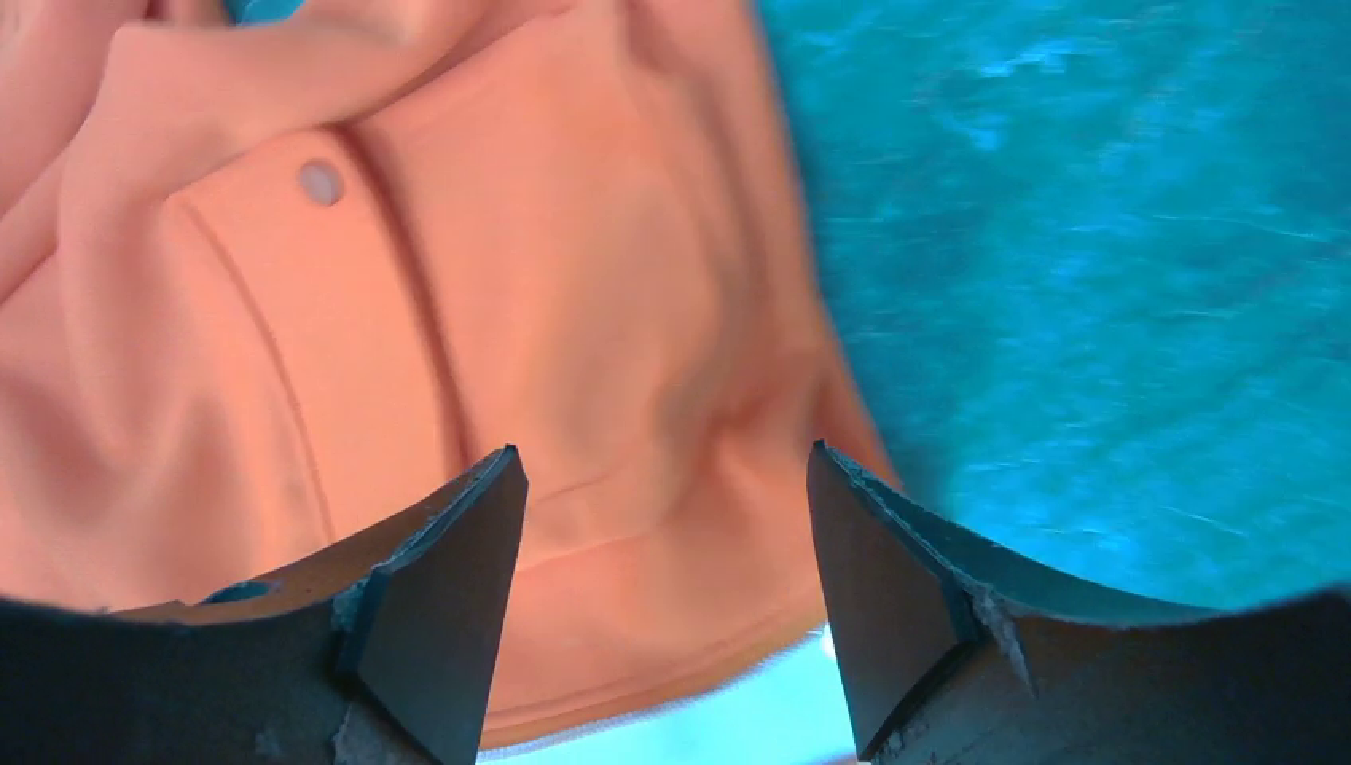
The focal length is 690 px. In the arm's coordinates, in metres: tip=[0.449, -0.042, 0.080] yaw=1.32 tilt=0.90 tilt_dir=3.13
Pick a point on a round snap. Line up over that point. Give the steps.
Round snap: at (321, 180)
Spot straight below the gripper: (726, 434)
Gap right in the image ≈ -0.135 m
Gap up in the image ≈ 0.084 m
Image right, in the arm's axes = (cos(yaw), sin(yaw)) = (cos(1.32), sin(1.32)) = (0.248, 0.969)
Image up, in the arm's axes = (-sin(yaw), cos(yaw)) = (-0.969, 0.248)
Move = gap right × image right + gap up × image up = -0.135 × (0.248, 0.969) + 0.084 × (-0.969, 0.248) = (-0.115, -0.110) m
Goal = tip + move = (0.449, -0.042) + (-0.115, -0.110) = (0.334, -0.152) m
Length of the move = √((-0.115)² + (-0.110)²) = 0.159 m
Lined up already (within 0.02 m)? 0.159 ≥ 0.02, so no
